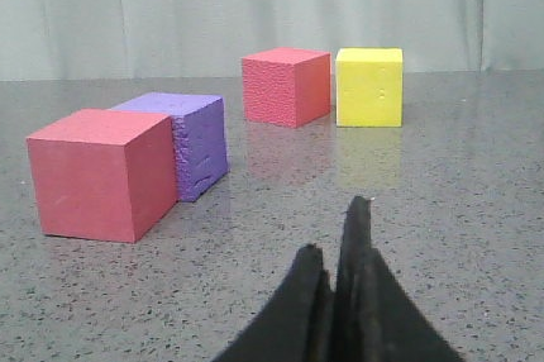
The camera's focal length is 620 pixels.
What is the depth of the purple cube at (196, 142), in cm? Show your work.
True span ≈ 7.4 cm
Opposite edges: (159, 92), (221, 176)
Apparent span = √((221 - 159)² + (176 - 92)²) = 104 px
Distance = focal length · true span / apparent span = 620 · 7.4 / 104 = 44.1 cm
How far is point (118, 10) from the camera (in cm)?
74.4
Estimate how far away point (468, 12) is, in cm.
77.4
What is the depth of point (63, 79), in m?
0.769
